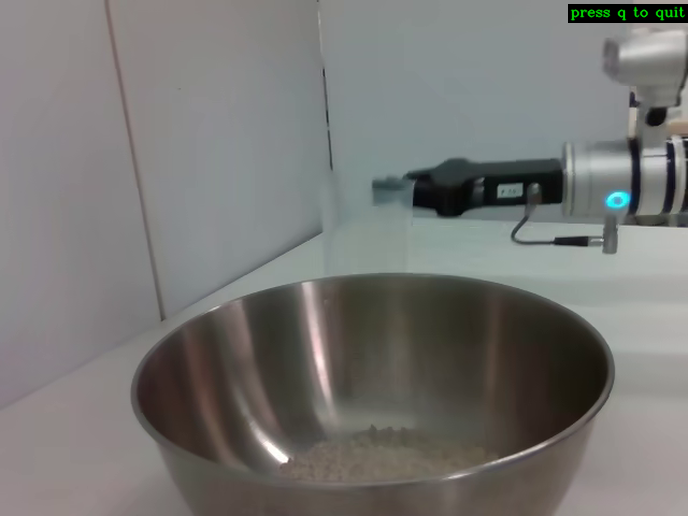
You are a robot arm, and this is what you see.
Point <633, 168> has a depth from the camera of 42.1 centimeters.
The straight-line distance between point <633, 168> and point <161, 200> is 39.8 centimeters.
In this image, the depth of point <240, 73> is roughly 70.2 centimeters.
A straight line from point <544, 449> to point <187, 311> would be 47.7 centimeters long.
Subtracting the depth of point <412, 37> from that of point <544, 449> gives -61.4 centimeters.
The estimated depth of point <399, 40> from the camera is 84.0 centimeters.
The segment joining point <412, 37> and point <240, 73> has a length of 25.2 centimeters.
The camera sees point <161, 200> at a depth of 60.9 centimeters.
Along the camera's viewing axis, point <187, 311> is 64.5 centimeters out.
